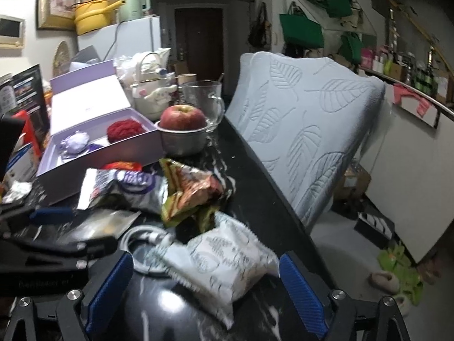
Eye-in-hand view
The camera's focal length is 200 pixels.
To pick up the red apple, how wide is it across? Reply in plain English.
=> Close to 7.3 cm.
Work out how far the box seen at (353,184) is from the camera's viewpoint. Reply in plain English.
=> It's about 117.1 cm away.
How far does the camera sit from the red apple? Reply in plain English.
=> I'd say 29.3 cm.
